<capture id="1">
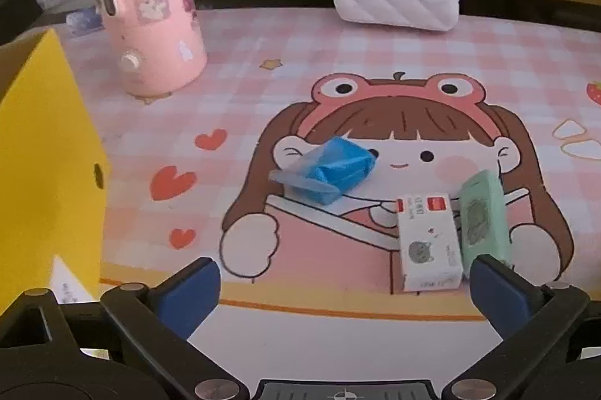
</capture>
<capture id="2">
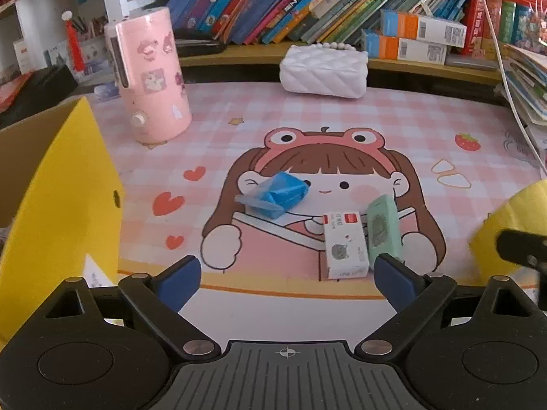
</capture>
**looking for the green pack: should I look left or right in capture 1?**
right

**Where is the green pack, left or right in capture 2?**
right

